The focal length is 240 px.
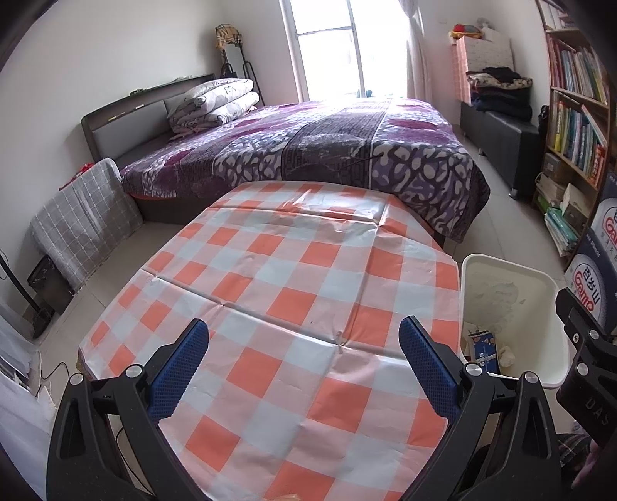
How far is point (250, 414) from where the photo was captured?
223 millimetres

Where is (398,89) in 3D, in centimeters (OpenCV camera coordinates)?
(100.6, -176.2, 192.8)

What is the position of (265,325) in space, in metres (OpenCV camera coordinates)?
(-0.054, 0.098, 0.316)

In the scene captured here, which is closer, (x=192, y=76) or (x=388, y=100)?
(x=388, y=100)

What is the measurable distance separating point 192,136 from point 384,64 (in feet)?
6.658

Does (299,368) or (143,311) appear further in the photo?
(143,311)

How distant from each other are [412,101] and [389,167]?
1.278m

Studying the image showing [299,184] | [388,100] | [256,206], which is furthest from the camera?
[388,100]

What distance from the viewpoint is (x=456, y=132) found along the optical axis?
1800 millimetres

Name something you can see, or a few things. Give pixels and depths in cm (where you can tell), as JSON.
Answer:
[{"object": "bin", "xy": [540, 277]}, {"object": "table", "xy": [292, 304], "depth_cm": 33.7}]

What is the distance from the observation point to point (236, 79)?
65.03 inches

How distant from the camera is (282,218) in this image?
0.494m

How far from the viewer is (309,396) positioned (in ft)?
0.765

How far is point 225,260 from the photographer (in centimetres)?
43.6

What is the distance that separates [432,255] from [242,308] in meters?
0.319

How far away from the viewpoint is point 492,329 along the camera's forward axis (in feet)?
1.291

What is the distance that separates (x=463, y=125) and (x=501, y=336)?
2213 millimetres

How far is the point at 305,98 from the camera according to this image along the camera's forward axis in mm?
2346
